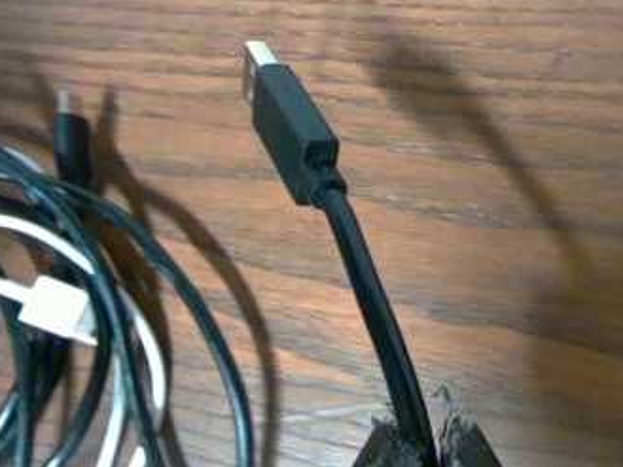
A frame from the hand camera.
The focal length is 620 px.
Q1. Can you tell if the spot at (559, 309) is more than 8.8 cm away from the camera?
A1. yes

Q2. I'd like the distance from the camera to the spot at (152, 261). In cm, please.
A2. Its depth is about 17.9 cm.

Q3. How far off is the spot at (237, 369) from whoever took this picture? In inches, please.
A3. Approximately 6.6 in.

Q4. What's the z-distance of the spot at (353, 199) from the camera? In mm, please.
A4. Approximately 169 mm.

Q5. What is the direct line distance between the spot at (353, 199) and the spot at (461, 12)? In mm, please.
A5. Looks like 62 mm.

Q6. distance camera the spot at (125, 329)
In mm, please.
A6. Depth: 172 mm.

